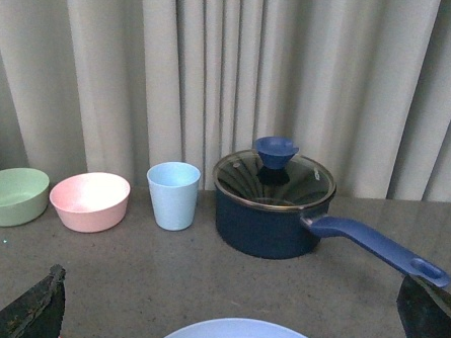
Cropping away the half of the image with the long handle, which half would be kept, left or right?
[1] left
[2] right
1
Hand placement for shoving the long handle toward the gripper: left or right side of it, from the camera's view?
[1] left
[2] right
2
